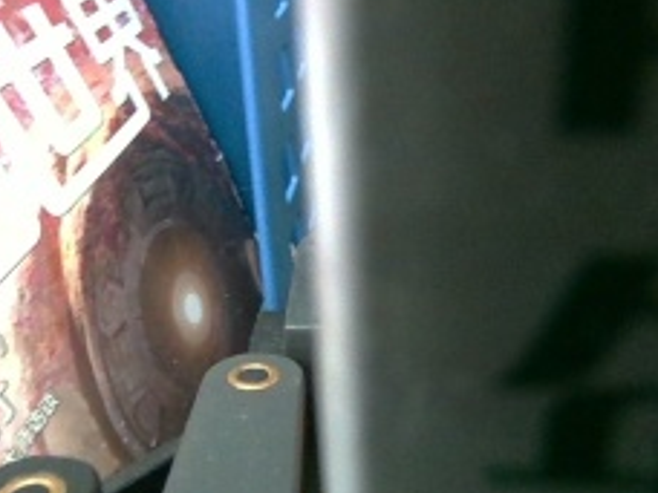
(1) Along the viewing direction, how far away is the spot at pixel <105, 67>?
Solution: 16.8 cm
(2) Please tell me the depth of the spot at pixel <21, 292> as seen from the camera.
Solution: 12.8 cm
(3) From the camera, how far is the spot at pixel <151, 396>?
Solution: 16.1 cm
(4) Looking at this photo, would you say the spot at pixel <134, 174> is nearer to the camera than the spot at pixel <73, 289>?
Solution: No
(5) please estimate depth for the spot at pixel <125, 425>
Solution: 15.0 cm
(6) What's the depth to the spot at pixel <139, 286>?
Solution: 16.4 cm
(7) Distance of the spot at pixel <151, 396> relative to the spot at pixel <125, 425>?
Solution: 1.2 cm
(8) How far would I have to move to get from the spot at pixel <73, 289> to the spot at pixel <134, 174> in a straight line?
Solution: 4.1 cm
